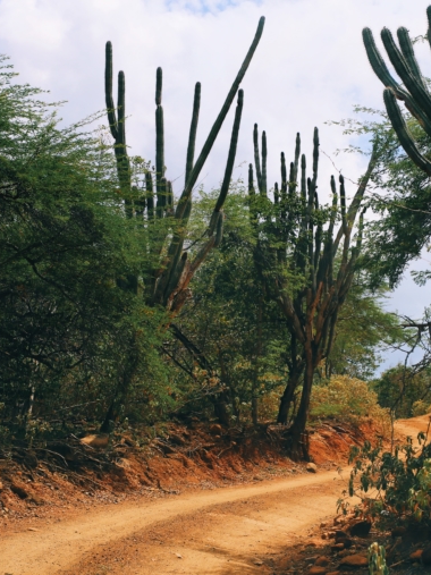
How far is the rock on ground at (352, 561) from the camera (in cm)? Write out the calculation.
Endpoints: (339, 562), (368, 562)
Physical size ~ 28.0 cm
Size in pixels = 368 - 339 = 29 px
Focal length ~ 750 px
Depth = focal length * physical size / size in pixels = 750 * 28.0 / 29 = 724.1 cm
